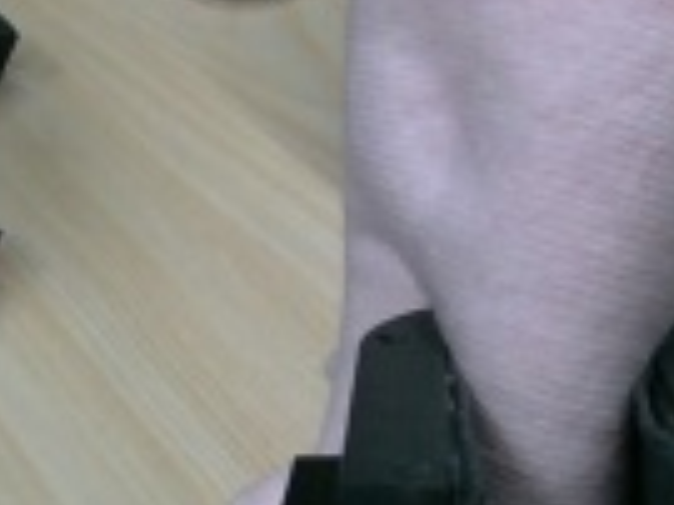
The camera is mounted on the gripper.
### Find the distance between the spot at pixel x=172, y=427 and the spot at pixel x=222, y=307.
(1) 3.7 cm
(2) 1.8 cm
(1) 3.7 cm

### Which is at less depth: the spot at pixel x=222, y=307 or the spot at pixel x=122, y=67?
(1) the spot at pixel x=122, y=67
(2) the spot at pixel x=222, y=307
(2) the spot at pixel x=222, y=307

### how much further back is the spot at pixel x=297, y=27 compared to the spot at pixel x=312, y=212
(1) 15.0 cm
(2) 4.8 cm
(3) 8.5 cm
(2) 4.8 cm

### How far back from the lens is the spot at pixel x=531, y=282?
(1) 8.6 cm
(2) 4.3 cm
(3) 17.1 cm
(1) 8.6 cm

